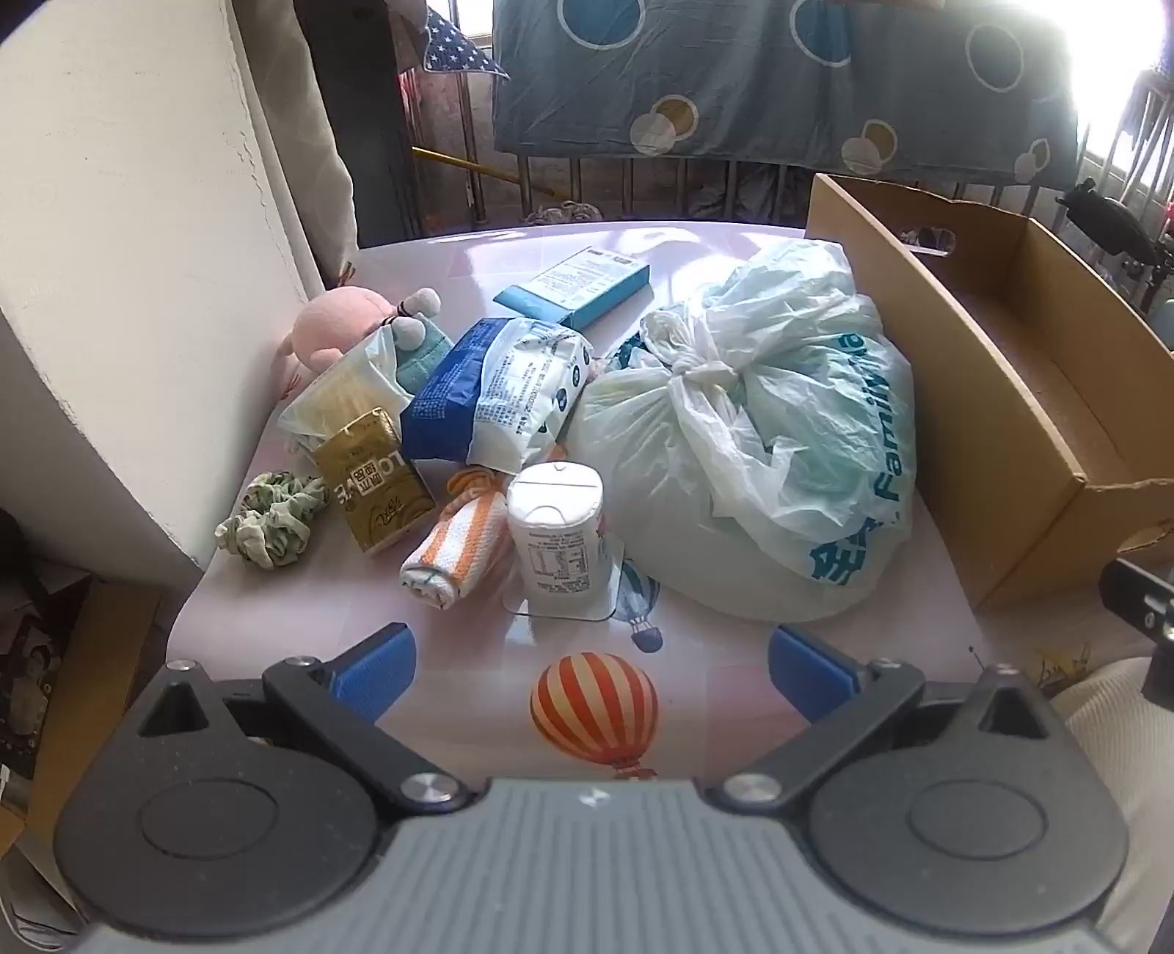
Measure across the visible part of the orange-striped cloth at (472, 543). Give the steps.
Physical size ≈ 3.3 cm
Edge pixels: (437, 523), (497, 557)
Apparent size = √((497 - 437)² + (557 - 523)²) = 69 px
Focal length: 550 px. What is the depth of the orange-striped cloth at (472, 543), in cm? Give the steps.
Distance from the camera = focal length · physical size / apparent size = 550 · 3.3 / 69 = 26.3 cm
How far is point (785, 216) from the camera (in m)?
1.431
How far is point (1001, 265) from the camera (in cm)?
45.2
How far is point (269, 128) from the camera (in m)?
0.364
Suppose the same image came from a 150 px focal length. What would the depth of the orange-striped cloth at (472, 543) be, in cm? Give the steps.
Distance from the camera = focal length · physical size / apparent size = 150 · 3.3 / 69 = 7.2 cm
